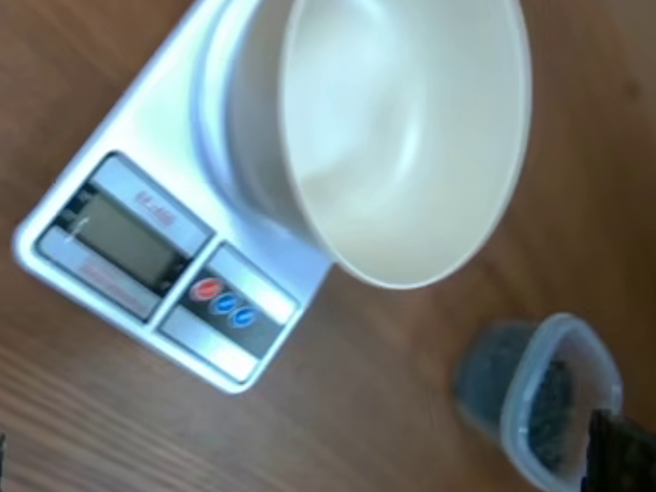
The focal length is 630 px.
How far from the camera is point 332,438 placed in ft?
1.392

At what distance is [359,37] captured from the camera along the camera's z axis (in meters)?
0.325

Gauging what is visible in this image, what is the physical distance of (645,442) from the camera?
88 millimetres

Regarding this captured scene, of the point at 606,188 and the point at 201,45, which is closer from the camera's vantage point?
the point at 201,45

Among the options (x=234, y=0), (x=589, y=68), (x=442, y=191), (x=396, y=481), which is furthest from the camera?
(x=589, y=68)

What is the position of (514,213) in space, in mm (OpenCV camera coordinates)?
(156, -28, 534)

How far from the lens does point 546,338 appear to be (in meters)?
0.460

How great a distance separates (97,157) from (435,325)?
29.9 centimetres

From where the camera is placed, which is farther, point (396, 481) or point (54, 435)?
point (396, 481)

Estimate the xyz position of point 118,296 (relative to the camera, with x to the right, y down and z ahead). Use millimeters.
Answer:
(-97, 23, 286)

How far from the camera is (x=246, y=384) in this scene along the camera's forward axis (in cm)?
34.5

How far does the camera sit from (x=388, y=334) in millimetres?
447

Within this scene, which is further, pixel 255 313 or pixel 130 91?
pixel 255 313

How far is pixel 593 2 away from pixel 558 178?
0.166m

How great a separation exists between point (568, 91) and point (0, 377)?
506 millimetres

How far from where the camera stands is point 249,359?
342mm

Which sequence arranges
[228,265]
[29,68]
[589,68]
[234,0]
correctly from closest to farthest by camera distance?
[29,68], [234,0], [228,265], [589,68]

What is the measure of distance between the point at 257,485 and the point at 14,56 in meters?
0.275

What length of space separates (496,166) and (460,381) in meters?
0.226

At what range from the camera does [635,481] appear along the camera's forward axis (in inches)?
3.50

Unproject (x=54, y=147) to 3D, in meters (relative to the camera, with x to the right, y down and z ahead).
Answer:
(-0.122, -0.044, 0.273)

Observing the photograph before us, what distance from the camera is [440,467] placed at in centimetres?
51.7

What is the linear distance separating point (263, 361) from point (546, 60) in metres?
0.366
